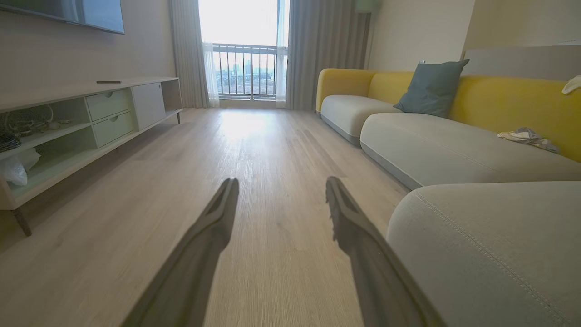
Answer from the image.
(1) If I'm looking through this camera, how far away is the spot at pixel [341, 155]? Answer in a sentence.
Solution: The picture puts the spot at pixel [341, 155] at a depth of 1.78 meters.
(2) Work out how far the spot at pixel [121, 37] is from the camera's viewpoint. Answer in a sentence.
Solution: In camera coordinates, the spot at pixel [121, 37] has a depth of 1.91 meters.
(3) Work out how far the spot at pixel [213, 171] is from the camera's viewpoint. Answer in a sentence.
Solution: The spot at pixel [213, 171] lies at roughly 1.43 meters from the camera.
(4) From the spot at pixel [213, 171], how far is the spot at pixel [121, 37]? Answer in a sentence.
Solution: From the spot at pixel [213, 171] to the spot at pixel [121, 37] it is 1.61 meters.
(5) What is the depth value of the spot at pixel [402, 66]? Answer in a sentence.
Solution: The distance from the camera to the spot at pixel [402, 66] is 2.58 meters.
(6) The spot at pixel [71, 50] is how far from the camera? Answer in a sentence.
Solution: The range from the camera to the spot at pixel [71, 50] is 1.38 meters.
